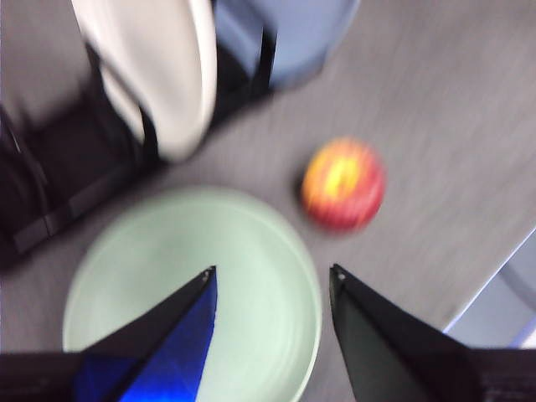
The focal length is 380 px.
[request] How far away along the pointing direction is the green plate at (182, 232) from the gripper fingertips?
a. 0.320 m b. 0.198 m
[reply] b.
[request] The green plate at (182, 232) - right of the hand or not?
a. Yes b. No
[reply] b.
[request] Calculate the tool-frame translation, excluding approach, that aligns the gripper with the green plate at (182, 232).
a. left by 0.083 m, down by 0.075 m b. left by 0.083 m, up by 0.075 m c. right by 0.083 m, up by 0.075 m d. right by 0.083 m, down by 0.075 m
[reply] a.
